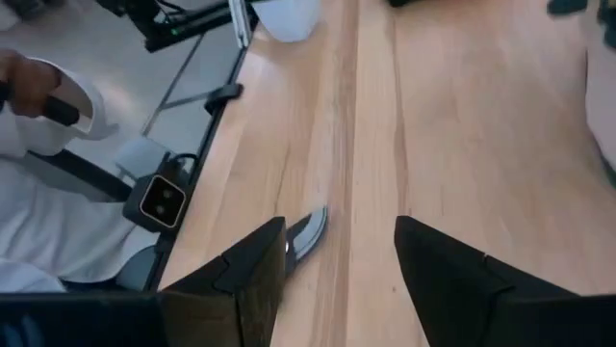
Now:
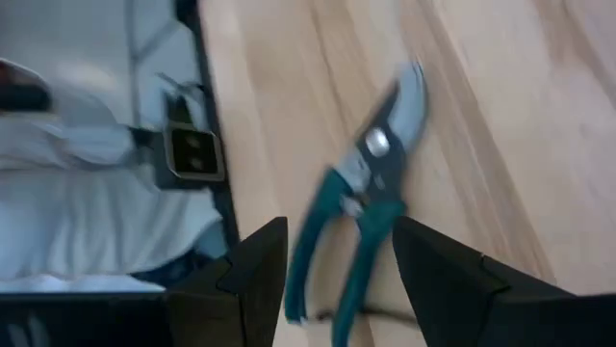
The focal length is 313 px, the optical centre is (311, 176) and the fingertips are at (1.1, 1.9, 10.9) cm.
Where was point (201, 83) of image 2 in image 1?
[197, 157]
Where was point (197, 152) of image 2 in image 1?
[165, 203]
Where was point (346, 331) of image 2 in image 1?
out of view
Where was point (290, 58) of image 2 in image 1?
[260, 169]
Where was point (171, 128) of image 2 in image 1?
[157, 179]
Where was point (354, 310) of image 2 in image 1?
out of view
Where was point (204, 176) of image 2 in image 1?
[161, 221]
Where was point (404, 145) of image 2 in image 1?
[296, 257]
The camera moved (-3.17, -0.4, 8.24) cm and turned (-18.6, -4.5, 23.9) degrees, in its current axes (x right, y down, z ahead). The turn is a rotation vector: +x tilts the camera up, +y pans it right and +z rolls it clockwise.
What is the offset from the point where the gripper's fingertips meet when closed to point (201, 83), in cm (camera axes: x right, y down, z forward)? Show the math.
Same point in image 1: (197, 157)
Lens distortion: small
With the camera's turn undone = (197, 157) rotated by (18.6, 4.5, -23.9) degrees = (200, 100)
Parallax in y = 100 - 83 = 17 px
Pixels from centre = 100 - 176 = -76 px
Depth = (focal length · move down - pixels from centre · move ahead) / parallax = (313 · (-0.4) - (-76) · 8.24) / 17 = (-125.2 - (-626.24)) / 17 = 501.04 / 17 = 29.5 cm
Right of the camera = (x - centre x) · depth / focal length = (201 - 311) · 29.5 / 313 = -10.4 cm
Down from the camera = (y - centre y) · depth / focal length = (83 - 176) · 29.5 / 313 = -8.8 cm
Offset = (right, down, depth) - fingertips = (-10.4, -8.8, 29.5) - (1.1, 1.9, 10.9) = (-11.5, -10.7, 18.6) cm
If I closed now, would that point be between the fingertips? no
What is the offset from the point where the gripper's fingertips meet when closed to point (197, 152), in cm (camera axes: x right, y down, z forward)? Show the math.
Same point in image 1: (165, 203)
Lens distortion: small
With the camera's turn undone = (165, 203) rotated by (18.6, 4.5, -23.9) degrees = (196, 154)
Parallax in y = 154 - 152 = 2 px, too small to triangulate
Depth ≈ 24.0 cm
Right of the camera = (x - centre x) · depth / focal length = (197 - 311) · 24.0 / 313 = -8.7 cm
Down from the camera = (y - centre y) · depth / focal length = (152 - 176) · 24.0 / 313 = -1.8 cm
Offset = (right, down, depth) - fingertips = (-8.7, -1.8, 24.0) - (1.1, 1.9, 10.9) = (-9.8, -3.7, 13.1) cm
If I closed now, would that point be between the fingertips? no
